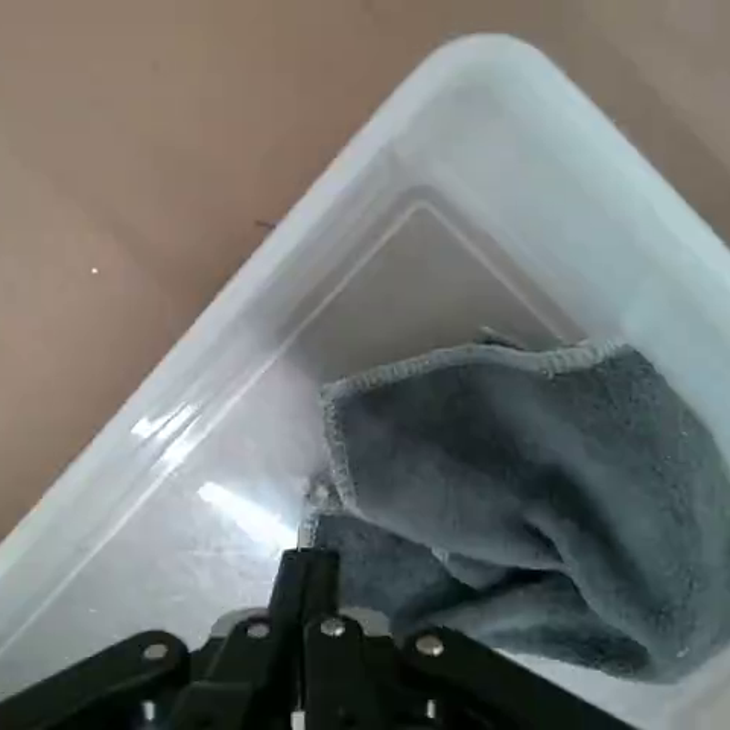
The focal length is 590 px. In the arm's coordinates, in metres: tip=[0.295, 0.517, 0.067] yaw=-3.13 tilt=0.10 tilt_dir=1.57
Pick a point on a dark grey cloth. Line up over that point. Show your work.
Dark grey cloth: pixel (543, 502)
Spot straight below the gripper: (323, 491)
Gap right in the image ≈ 0.068 m
Gap up in the image ≈ 0.007 m
Image right, in the arm's axes = (cos(yaw), sin(yaw)) = (cos(-3.13), sin(-3.13)) = (-1.000, -0.012)
Image up, in the arm's axes = (-sin(yaw), cos(yaw)) = (0.012, -1.000)
Move = gap right × image right + gap up × image up = 0.068 × (-1.000, -0.012) + 0.007 × (0.012, -1.000) = (-0.068, -0.008) m
Target = tip + move = (0.295, 0.517) + (-0.068, -0.008) = (0.227, 0.509) m
Distance to move = √((-0.068)² + (-0.008)²) = 0.068 m
Lined up before moving (within 0.02 m)? 0.068 ≥ 0.02, so no
